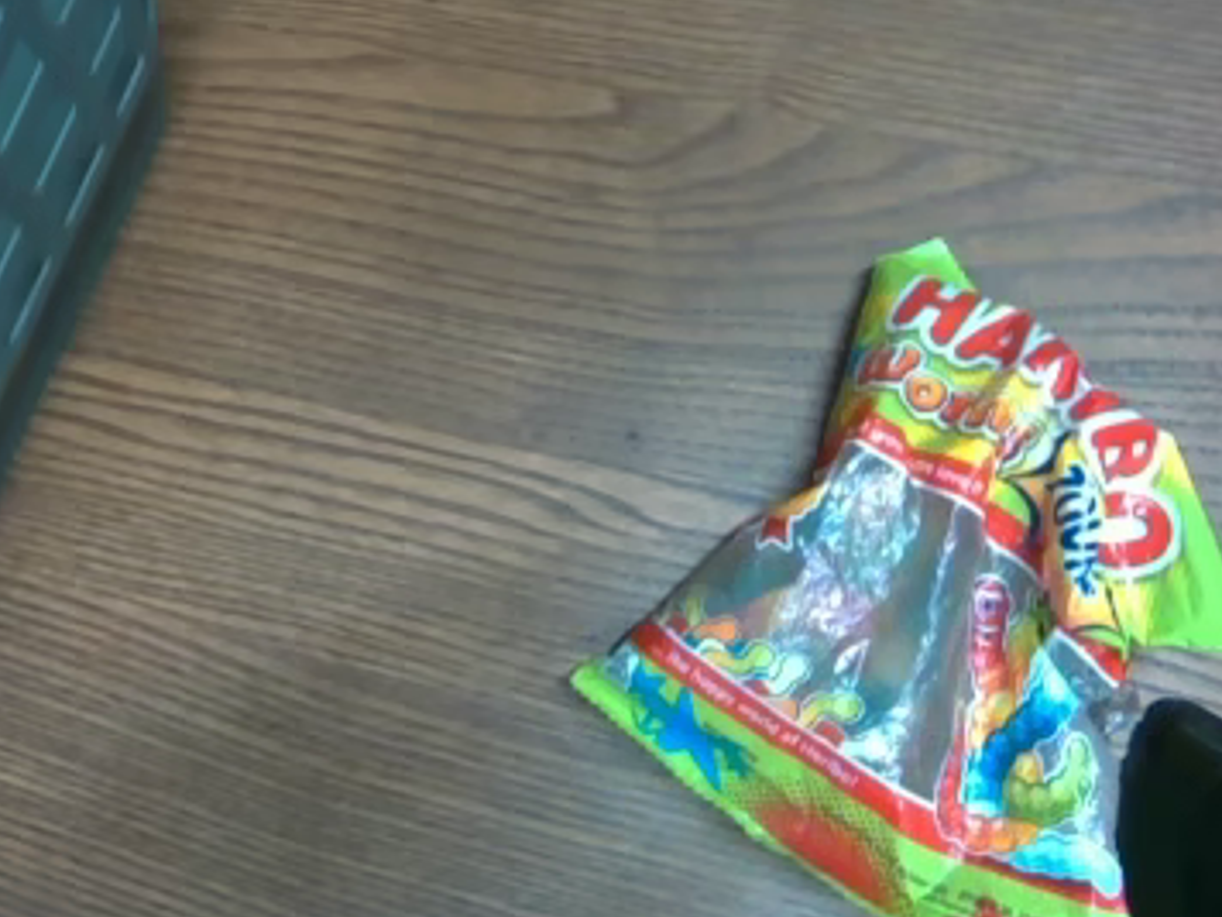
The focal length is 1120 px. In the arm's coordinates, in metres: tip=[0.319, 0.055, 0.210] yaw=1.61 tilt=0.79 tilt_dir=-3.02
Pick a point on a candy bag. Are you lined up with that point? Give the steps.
Candy bag: at (870, 678)
Going straight down, the gripper lands at: (576, 760)
Gap right in the picture ≈ 0.072 m
Gap up in the picture ≈ 0.019 m
Picture right, in the arm's axes = (cos(yaw), sin(yaw)) = (cos(1.61), sin(1.61)) = (-0.039, 0.999)
Picture up, in the arm's axes = (-sin(yaw), cos(yaw)) = (-0.999, -0.039)
Move = gap right * picture right + gap up * picture up = 0.072 * (-0.039, 0.999) + 0.019 * (-0.999, -0.039) = (-0.022, 0.071) m
Target = tip + move = (0.319, 0.055) + (-0.022, 0.071) = (0.297, 0.126) m
Distance to move = sqrt((-0.022)^2 + 0.071^2) = 0.074 m
Lined up (within 0.02 m)? 0.074 >= 0.02, so no
